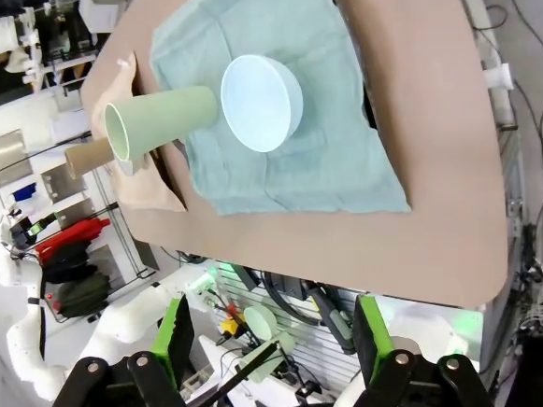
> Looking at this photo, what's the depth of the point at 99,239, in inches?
roughly 155.7 in
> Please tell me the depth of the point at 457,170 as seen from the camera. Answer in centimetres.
roughly 29.9 cm
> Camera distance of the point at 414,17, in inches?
roughly 10.4 in
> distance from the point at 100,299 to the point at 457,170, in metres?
roughly 4.404 m
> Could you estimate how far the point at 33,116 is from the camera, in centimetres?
roughly 322.8 cm
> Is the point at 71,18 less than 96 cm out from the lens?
no
